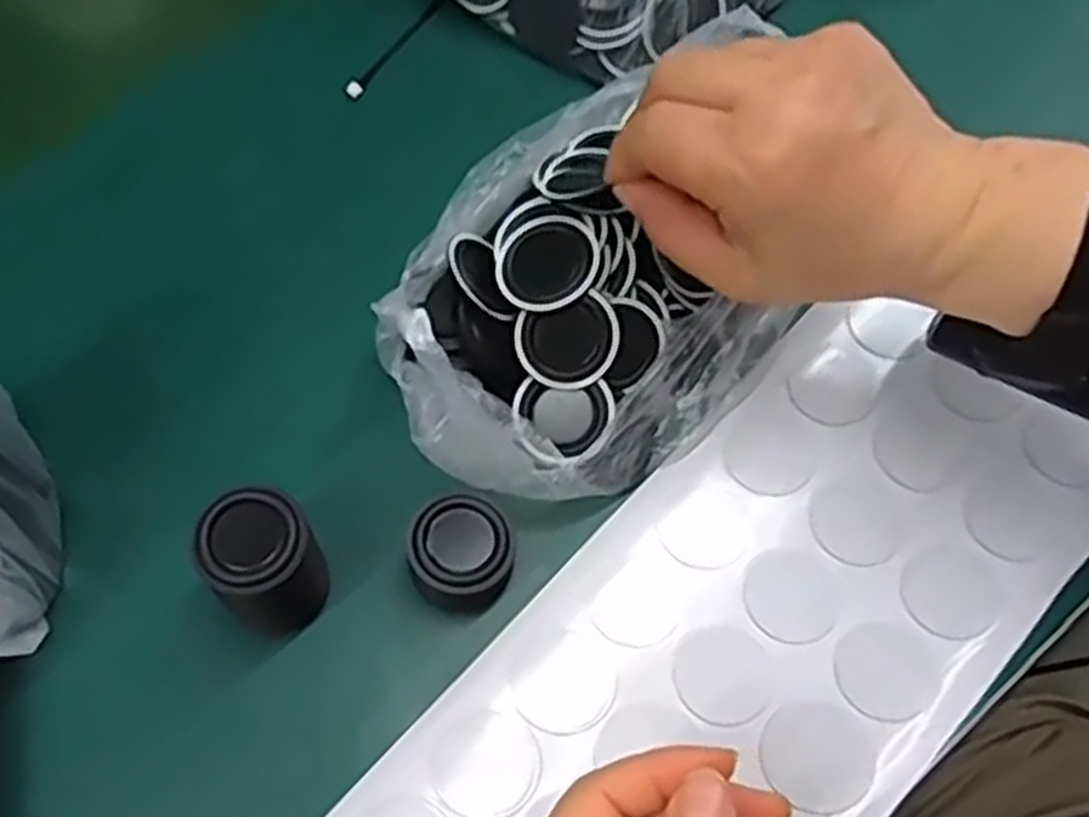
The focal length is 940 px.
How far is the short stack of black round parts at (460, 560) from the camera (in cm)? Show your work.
Opposite edges: (460, 494), (460, 612)
Actual span ≈ 4.4 cm
Span in the image = 612 − 494 = 118 px
Depth = focal length × actual span / span in the image = 940 × 4.4 / 118 = 35.1 cm
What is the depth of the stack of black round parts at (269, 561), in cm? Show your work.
Opposite edges: (261, 487), (261, 633)
Actual span ≈ 5.2 cm
Span in the image = 633 − 487 = 146 px
Depth = focal length × actual span / span in the image = 940 × 5.2 / 146 = 33.5 cm
